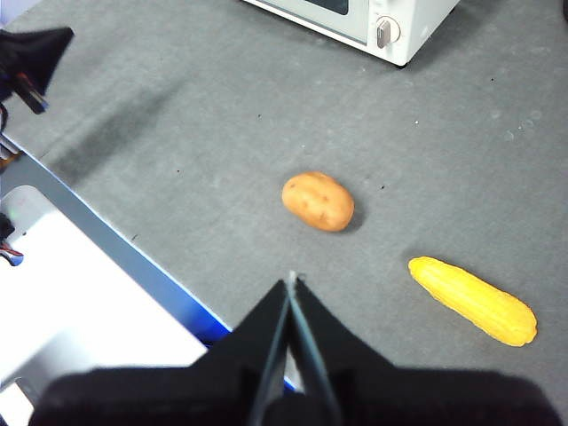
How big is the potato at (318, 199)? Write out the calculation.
Real size ≈ 9.0 cm
Edge pixels: (289, 178), (349, 222)
Size in the image = √((349 - 289)² + (222 - 178)²) = 74 px
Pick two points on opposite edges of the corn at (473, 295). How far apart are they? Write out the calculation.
Real size ≈ 4.3 cm
Edge pixels: (461, 316), (483, 280)
Size in the image = √((483 - 461)² + (316 - 280)²) = 42 px
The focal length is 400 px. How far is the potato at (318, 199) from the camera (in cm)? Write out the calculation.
Depth = focal length · real size / size in the image = 400 · 9.0 / 74 = 48.6 cm
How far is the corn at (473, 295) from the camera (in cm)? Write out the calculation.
Depth = focal length · real size / size in the image = 400 · 4.3 / 42 = 41.0 cm
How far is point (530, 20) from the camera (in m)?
0.620
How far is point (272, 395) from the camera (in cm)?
9.6
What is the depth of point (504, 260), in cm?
45.6
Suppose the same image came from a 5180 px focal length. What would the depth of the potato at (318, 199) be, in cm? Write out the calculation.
Depth = focal length · real size / size in the image = 5180 · 9.0 / 74 = 630.0 cm
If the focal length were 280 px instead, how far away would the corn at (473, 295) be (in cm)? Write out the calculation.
Depth = focal length · real size / size in the image = 280 · 4.3 / 42 = 28.7 cm
